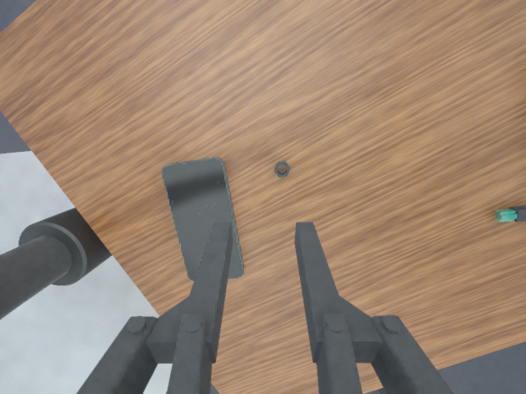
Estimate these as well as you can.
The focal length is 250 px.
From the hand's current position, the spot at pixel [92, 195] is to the left.
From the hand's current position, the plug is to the right.
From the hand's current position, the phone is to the left.
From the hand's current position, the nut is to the right.
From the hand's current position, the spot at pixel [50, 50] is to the left.
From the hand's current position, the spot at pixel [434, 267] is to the right.
